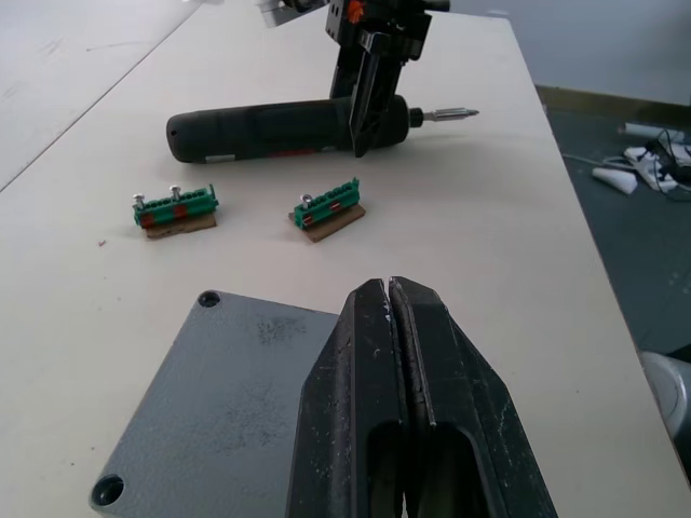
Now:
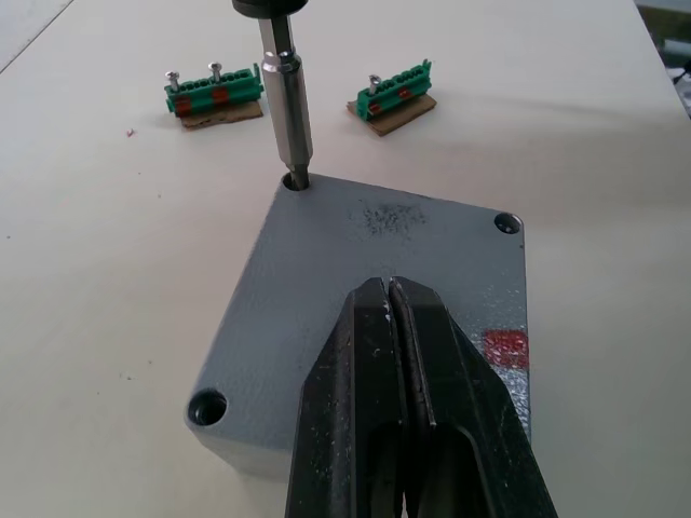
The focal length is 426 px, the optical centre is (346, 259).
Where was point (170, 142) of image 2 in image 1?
[134, 251]
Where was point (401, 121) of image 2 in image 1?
[332, 229]
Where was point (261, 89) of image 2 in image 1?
[216, 203]
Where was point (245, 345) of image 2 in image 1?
[147, 438]
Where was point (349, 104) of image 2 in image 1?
[290, 214]
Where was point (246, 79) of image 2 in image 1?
[202, 197]
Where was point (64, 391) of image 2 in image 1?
[11, 477]
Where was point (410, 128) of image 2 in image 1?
[341, 234]
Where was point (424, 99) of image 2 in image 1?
[355, 209]
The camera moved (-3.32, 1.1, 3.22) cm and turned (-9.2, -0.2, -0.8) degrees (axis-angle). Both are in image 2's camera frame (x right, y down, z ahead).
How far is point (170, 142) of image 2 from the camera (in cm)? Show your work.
Match in image 1: (134, 251)
Lens distortion: small
Without the rotation = (134, 251) rotated by (9.2, 0.2, 0.8) degrees = (133, 179)
Shift in x = 133 - 170 = -37 px
Pixels from centre = 133 - 346 = -213 px
Depth = (focal length * move right - pixels from centre * move ahead) / shift = (426 * (-3.32) - (-213) * 3.22) / (-37) = (-1414.32 - (-685.86)) / (-37) = -728.46 / (-37) = 19.7 cm
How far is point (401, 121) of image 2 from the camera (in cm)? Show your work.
Match in image 1: (332, 229)
Lens distortion: small
Without the rotation = (332, 229) rotated by (9.2, 0.2, 0.8) degrees = (334, 159)
Shift in x = 334 - 401 = -67 px
Pixels from centre = 334 - 346 = -12 px
Depth = (focal length * move right - pixels from centre * move ahead) / shift = (426 * (-3.32) - (-12) * 3.22) / (-67) = (-1414.32 - (-38.64)) / (-67) = -1375.68 / (-67) = 20.5 cm
